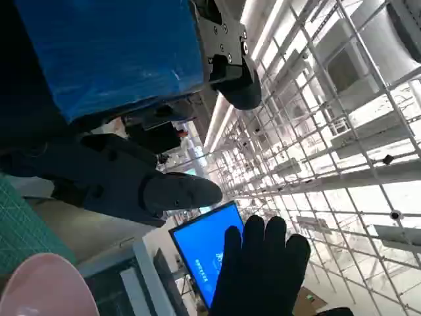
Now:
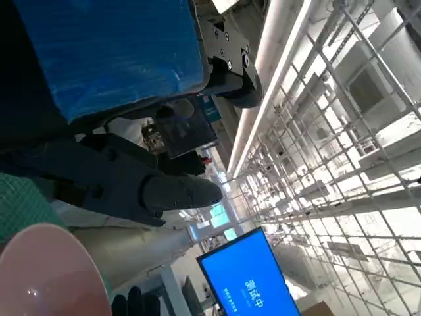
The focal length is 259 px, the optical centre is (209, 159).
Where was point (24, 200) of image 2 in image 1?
out of view
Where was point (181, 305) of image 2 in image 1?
[152, 276]
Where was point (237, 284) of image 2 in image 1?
[208, 255]
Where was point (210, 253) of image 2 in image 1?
[183, 225]
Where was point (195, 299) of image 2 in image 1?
[166, 269]
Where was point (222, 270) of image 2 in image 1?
[194, 242]
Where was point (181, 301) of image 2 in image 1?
[152, 272]
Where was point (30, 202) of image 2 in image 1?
out of view
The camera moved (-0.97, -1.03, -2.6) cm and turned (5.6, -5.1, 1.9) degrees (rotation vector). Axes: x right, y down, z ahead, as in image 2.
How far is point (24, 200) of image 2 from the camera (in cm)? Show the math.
Same point in image 1: out of view, so can't triangulate
Estimated depth ≈ 39.6 cm
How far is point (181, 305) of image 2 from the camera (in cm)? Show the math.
Same point in image 1: (152, 276)
Lens distortion: small
Corrected for the turn = (152, 276) rotated by (-5.6, 5.1, -1.9) degrees = (178, 307)
Disparity in x = 178 − 181 = -3 px, too small to triangulate
Estimated depth ≈ 104.2 cm
